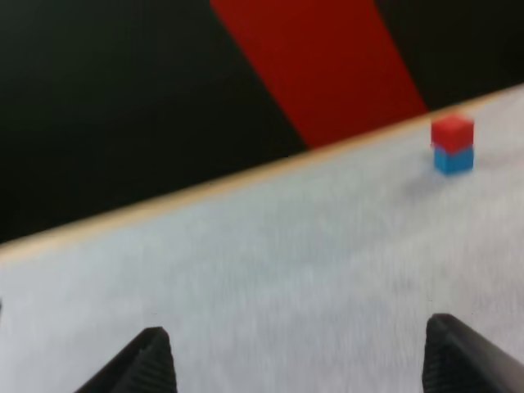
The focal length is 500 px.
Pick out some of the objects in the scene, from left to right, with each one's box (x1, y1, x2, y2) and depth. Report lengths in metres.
red cube: [431, 115, 474, 154], 0.663 m
blue cube: [434, 147, 474, 174], 0.687 m

